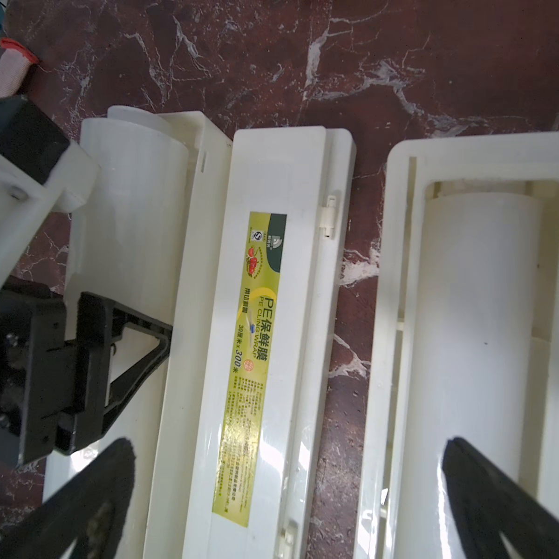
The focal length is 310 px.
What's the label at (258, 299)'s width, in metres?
Approximately 0.029 m.
